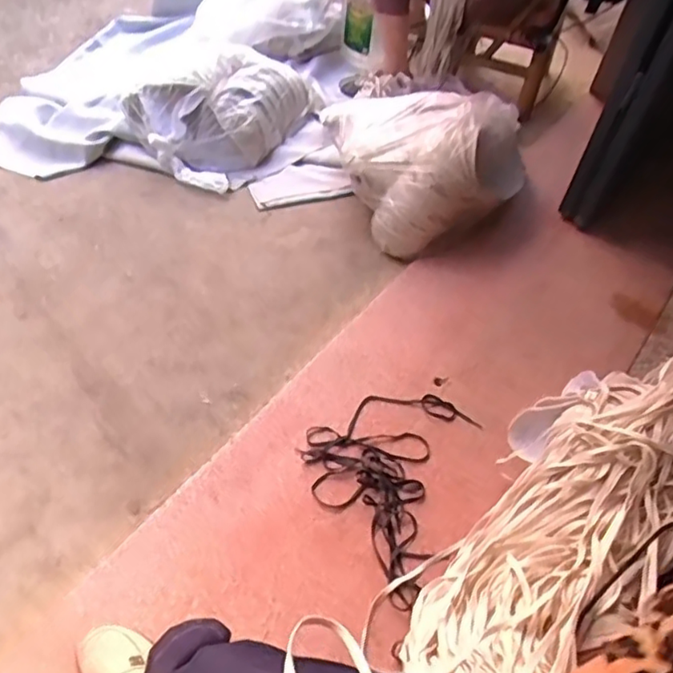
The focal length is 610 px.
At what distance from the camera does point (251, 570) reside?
0.91m

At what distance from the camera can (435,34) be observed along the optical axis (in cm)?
186.3

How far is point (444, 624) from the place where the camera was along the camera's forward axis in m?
0.66

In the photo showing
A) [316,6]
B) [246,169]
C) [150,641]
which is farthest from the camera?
[316,6]

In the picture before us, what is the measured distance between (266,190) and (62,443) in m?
0.83

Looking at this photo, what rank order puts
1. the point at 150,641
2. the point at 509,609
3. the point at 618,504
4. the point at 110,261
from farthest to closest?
the point at 110,261 > the point at 150,641 > the point at 618,504 > the point at 509,609

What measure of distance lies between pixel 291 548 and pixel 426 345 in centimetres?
47.8

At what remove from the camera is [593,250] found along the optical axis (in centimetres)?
141.4

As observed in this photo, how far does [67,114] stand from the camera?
1.70 meters

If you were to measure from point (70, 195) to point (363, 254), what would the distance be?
2.515ft

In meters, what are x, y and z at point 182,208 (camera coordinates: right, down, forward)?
(-0.399, -0.331, 1.572)

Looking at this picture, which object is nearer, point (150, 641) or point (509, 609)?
point (509, 609)

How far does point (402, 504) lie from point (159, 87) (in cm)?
122.3

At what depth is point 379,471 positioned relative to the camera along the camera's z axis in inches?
39.92

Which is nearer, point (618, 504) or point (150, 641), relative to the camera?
point (618, 504)

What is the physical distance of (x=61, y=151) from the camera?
5.280ft

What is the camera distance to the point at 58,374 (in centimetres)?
111.7

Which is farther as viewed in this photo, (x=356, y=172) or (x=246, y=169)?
(x=246, y=169)

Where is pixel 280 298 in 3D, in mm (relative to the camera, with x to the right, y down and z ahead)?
(-121, -83, 1317)

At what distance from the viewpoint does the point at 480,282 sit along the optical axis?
133.7 cm

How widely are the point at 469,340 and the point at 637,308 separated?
0.38 meters

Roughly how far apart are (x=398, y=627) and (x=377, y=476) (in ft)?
0.77

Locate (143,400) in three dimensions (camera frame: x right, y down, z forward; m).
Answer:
(-0.351, 0.118, 1.107)
